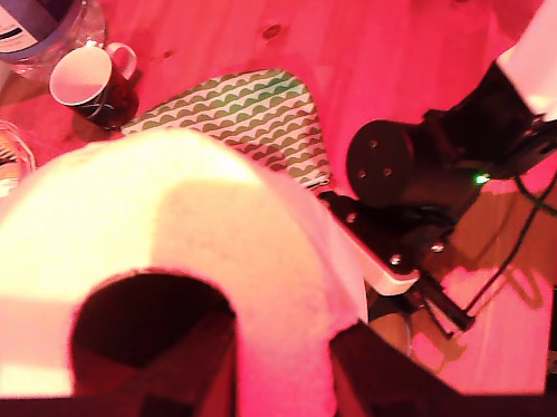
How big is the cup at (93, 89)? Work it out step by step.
Physical size ≈ 9.7 cm
Edge pixels: (93, 42), (93, 123)
Size in pixels = 123 - 42 = 81 px
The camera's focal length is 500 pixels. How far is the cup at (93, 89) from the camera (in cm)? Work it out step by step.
Depth = focal length * physical size / size in pixels = 500 * 9.7 / 81 = 59.9 cm
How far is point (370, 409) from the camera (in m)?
0.08
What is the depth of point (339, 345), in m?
0.10
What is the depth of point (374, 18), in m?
0.62
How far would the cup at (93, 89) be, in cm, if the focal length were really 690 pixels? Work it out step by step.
Depth = focal length * physical size / size in pixels = 690 * 9.7 / 81 = 82.6 cm
